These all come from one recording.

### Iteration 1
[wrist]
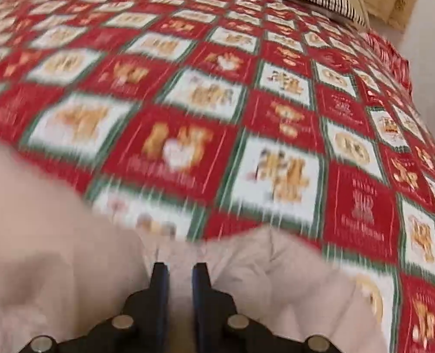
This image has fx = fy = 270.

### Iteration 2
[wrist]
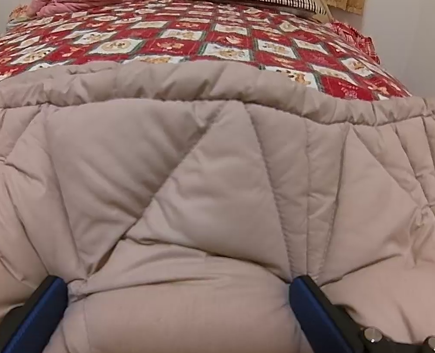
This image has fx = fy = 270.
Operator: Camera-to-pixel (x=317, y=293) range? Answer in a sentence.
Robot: That's 8.8 cm.
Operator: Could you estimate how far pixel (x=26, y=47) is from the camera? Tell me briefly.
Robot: Approximately 46.9 cm.
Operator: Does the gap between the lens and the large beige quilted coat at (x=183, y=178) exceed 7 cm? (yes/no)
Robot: yes
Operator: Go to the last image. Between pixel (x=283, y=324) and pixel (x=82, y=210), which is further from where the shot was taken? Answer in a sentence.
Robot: Pixel (x=82, y=210) is farther.
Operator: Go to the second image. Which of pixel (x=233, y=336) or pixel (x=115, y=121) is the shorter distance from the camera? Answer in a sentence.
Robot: The closer one is pixel (x=233, y=336).
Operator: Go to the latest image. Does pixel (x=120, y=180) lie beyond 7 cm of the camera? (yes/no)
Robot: yes
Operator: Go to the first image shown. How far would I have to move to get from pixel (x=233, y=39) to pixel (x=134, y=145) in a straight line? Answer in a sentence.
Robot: That's roughly 29.8 cm.
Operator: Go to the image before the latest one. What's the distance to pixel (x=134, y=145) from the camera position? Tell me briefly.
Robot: Estimated at 21.0 cm.
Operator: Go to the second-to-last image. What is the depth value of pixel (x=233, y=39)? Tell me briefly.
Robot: Looks like 40.3 cm.
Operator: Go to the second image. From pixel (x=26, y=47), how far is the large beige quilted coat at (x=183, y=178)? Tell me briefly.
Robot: Straight line: 65.3 cm.
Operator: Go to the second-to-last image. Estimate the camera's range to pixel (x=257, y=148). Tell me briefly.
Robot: 23.6 cm or so.
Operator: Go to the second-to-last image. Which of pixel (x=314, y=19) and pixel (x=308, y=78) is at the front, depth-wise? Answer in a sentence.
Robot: It looks like pixel (x=308, y=78) is nearer.
